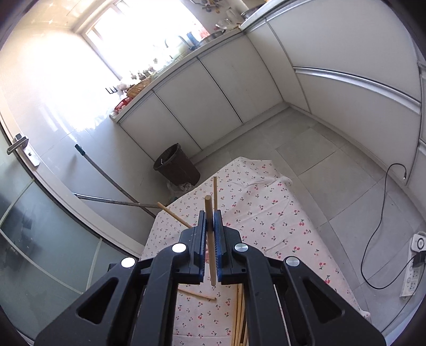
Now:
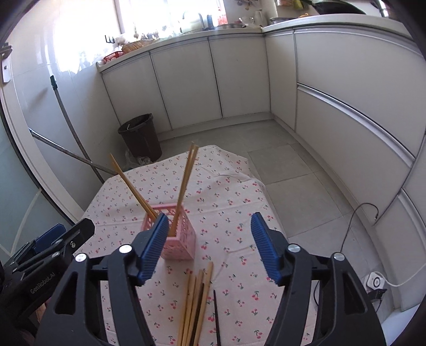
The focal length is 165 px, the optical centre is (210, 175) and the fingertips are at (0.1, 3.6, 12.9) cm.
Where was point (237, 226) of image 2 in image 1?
[270, 227]
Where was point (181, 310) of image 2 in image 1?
[234, 305]
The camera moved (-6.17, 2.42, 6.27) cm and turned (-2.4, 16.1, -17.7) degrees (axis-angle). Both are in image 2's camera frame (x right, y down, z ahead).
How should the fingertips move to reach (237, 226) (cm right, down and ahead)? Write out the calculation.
Same point in image 1: (270, 227)
Lens distortion: too large to triangulate
Estimated depth ≈ 34.4 cm
Right of the camera ≈ 5.9 cm
Down from the camera ≈ 11.1 cm
From the fingertips = (right, down, depth) − fingertips = (5.9, 11.1, 34.4) − (0.1, 3.6, 12.9) = (5.8, 7.5, 21.5) cm
Between the fingers? no
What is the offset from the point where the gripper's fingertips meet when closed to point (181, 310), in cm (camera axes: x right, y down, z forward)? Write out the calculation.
Same point in image 1: (234, 305)
Lens distortion: too large to triangulate
Estimated depth ≈ 22.2 cm
Right of the camera ≈ -5.3 cm
Down from the camera ≈ 24.7 cm
From the fingertips = (right, down, depth) − fingertips = (-5.3, 24.7, 22.2) − (0.1, 3.6, 12.9) = (-5.4, 21.1, 9.3) cm
Between the fingers? no
